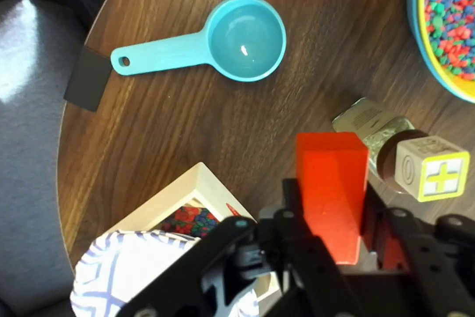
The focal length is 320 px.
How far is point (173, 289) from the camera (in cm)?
8.8
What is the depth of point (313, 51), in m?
0.28
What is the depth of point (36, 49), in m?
0.79
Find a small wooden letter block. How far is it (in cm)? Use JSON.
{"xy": [431, 160], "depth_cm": 18.7}
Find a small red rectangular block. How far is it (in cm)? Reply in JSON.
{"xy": [331, 153], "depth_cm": 14.8}
